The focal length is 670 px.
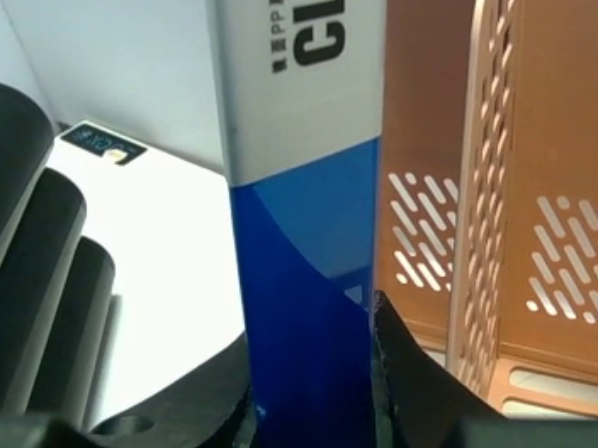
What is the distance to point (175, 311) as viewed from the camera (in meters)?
0.502

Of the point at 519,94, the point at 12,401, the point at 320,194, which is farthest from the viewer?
the point at 12,401

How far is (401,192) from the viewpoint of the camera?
326 millimetres

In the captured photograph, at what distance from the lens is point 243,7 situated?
62mm

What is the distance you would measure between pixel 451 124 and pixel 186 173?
39.5cm

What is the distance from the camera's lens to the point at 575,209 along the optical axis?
30.2 cm

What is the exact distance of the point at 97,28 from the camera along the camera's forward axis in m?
0.640

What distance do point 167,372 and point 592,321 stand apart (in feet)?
0.899

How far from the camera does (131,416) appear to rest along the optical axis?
8.0 cm

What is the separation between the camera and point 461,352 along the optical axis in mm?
275

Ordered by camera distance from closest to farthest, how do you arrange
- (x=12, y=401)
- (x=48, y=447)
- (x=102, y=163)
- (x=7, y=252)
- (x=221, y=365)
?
1. (x=48, y=447)
2. (x=221, y=365)
3. (x=12, y=401)
4. (x=7, y=252)
5. (x=102, y=163)

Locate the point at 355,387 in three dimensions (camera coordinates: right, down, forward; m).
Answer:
(0.008, 0.024, 0.097)

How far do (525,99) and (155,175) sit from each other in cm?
44.4

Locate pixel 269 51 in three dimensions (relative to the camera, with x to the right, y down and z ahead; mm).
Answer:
(-3, -17, 66)

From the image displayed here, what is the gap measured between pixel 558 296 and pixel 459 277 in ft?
0.386

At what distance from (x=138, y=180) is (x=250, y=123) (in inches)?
23.74

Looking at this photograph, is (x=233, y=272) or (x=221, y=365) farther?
(x=233, y=272)

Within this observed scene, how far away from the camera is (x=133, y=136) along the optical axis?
717mm

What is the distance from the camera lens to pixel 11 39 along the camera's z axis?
2.426 feet

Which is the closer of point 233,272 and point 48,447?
point 48,447

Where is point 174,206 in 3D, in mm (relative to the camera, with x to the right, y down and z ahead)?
(-111, -16, 611)

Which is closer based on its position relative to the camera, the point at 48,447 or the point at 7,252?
the point at 48,447

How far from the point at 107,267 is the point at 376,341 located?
1.359 feet
